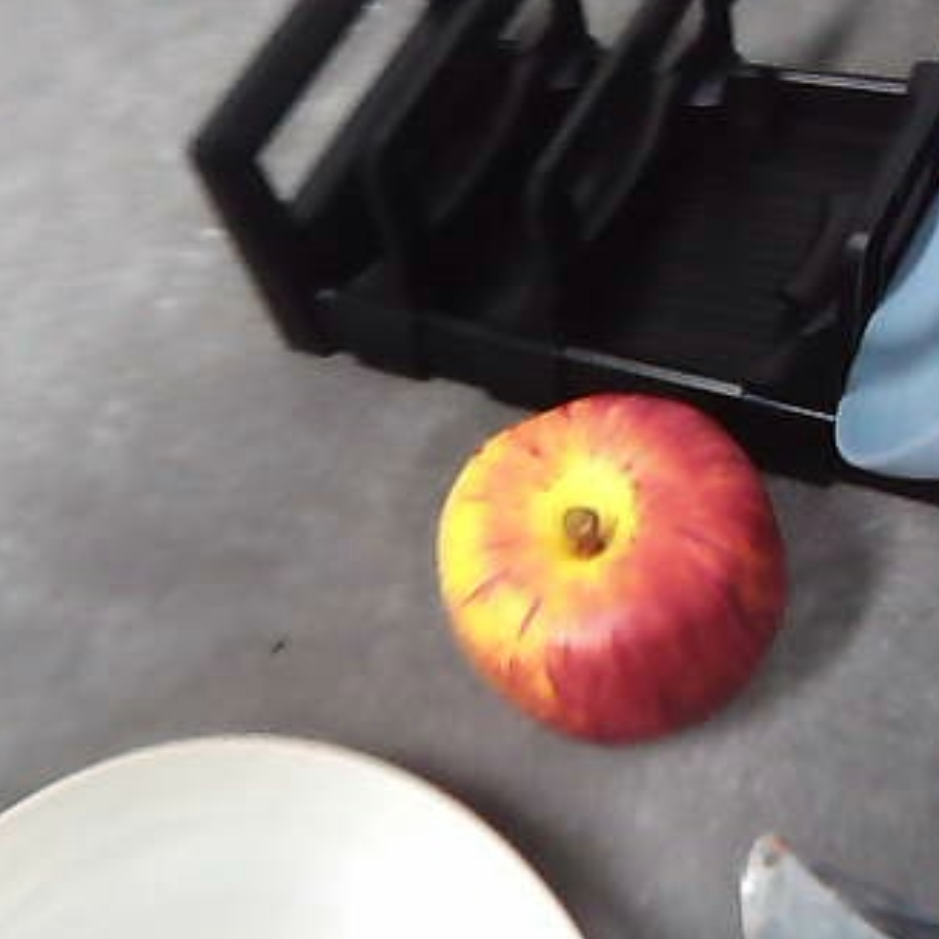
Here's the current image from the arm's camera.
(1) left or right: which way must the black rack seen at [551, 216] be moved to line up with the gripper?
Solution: left
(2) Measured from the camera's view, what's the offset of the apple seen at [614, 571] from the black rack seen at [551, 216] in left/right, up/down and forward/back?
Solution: right: 4 mm; down: 82 mm; back: 44 mm
